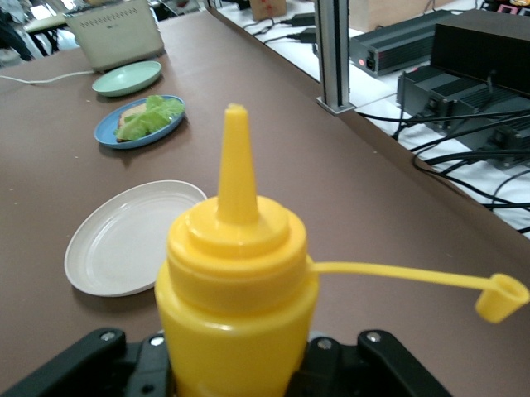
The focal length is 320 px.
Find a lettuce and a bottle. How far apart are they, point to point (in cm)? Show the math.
Lettuce: pixel (161, 111), depth ≈ 63.9 cm
Bottle: pixel (236, 287), depth ≈ 7.8 cm
Difference in the image plane ≈ 28.6 cm
Depth difference = 63.9 − 7.8 = 56.1 cm
Distance = √(difference in the image plane² + depth difference²) = √(28.6² + 56.1²) = 63.0 cm
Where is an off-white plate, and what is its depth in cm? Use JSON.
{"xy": [114, 256], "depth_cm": 42.8}
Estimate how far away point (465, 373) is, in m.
0.264
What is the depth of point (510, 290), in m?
0.104
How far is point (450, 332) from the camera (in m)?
0.289
